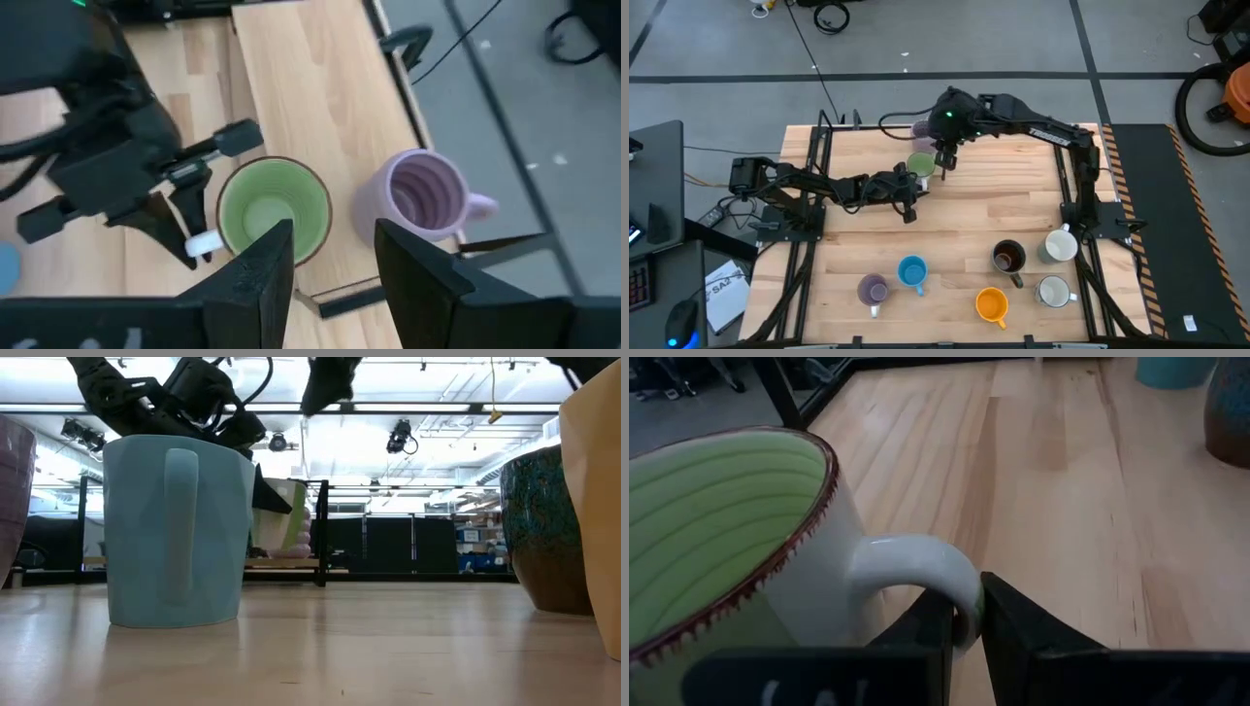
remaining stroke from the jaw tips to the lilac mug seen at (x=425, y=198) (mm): 197
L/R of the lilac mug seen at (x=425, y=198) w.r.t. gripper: right
